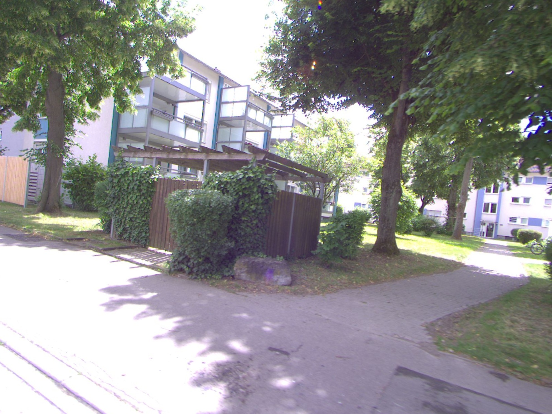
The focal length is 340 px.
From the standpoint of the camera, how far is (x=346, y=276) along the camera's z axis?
7189 millimetres

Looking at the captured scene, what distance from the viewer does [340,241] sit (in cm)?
780

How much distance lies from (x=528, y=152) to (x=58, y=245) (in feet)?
28.8

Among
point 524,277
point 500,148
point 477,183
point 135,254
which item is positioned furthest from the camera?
point 477,183

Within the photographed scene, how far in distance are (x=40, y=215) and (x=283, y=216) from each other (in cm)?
886

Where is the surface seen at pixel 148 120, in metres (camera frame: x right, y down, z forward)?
(-6.08, -3.92, 16.20)

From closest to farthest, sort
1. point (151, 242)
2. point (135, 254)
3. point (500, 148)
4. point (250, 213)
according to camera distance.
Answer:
point (500, 148) → point (250, 213) → point (135, 254) → point (151, 242)

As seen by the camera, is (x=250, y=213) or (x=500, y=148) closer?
(x=500, y=148)

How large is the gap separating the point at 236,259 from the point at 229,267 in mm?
191

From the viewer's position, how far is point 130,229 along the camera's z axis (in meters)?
8.30

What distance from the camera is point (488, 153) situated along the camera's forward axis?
14.9 ft

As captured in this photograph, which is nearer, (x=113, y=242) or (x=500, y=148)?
(x=500, y=148)

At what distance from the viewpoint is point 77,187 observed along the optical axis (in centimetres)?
1415

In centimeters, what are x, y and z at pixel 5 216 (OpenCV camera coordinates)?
(-851, 29, 1059)

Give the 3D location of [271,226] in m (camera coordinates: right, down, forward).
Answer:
(-0.10, 0.40, 7.36)

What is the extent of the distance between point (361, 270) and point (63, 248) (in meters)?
6.72

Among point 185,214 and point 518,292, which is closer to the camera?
point 185,214

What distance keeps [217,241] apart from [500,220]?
171 feet

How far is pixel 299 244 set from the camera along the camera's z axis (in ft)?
28.2

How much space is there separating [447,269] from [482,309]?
4.57m

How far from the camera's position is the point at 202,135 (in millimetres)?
19286

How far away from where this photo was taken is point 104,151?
17465 millimetres

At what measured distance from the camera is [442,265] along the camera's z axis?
35.6 feet
